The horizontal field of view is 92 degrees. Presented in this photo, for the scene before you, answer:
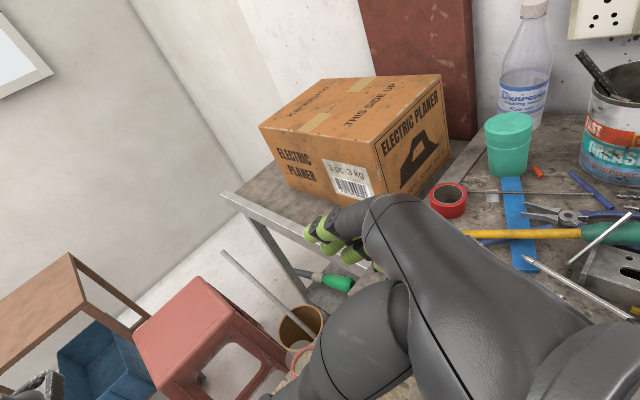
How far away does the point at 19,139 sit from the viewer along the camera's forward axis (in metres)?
1.373

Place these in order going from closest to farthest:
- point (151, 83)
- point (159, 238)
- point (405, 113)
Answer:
point (405, 113)
point (151, 83)
point (159, 238)

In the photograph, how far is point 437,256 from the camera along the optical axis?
9.3 cm

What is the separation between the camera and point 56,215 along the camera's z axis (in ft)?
5.005

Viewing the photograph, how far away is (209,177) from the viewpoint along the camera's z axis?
2.010m

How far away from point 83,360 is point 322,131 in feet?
5.094

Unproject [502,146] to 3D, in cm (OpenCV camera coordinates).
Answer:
(27.5, -8.1, 46.8)

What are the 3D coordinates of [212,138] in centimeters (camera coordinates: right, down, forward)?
(-67.8, -38.8, 196.0)

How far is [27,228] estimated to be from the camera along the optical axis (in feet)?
4.803

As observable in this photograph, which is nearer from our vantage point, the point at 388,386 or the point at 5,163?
the point at 388,386

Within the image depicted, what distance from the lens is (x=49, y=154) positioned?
145.3 centimetres

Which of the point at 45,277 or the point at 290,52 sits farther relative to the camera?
the point at 45,277

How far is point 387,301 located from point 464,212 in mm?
439

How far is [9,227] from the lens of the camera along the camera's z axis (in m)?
1.421

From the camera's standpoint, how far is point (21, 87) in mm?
1318

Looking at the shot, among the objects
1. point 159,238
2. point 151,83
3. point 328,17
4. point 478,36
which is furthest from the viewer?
point 159,238

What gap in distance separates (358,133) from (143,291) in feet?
6.281

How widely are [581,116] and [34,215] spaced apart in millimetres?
2045

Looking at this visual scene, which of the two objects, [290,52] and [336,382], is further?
[290,52]

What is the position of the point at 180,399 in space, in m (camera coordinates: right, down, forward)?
(-0.402, 0.575, 0.896)

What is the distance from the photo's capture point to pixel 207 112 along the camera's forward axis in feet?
5.901

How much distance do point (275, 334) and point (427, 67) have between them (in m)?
1.208

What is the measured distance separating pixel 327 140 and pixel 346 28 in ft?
1.281
